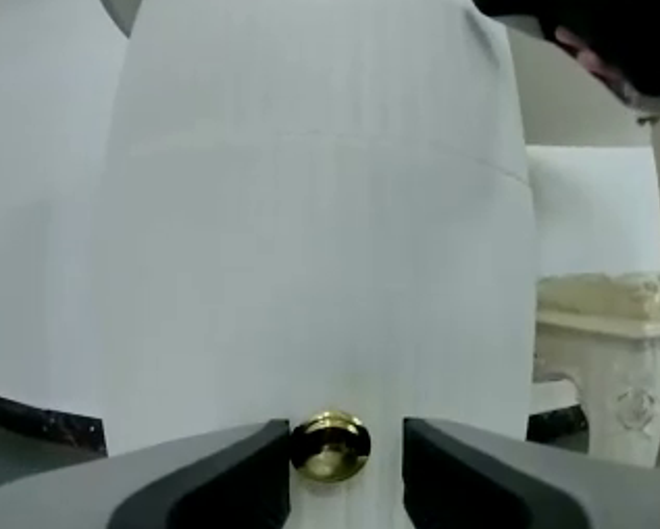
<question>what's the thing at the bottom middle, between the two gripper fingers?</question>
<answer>it's a shiny round gold-coloured knob.</answer>
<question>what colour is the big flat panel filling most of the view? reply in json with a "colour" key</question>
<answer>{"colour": "white"}</answer>
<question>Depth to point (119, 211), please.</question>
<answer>12.7 cm.</answer>
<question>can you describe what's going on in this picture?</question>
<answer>a gripper with two dark-tipped fingers is lined up around a shiny round knob on a big pale panel. off to the right there's a cream, ornate piece that looks like a carved furniture leg or moulding, and something dark pokes in at the top right corner.</answer>
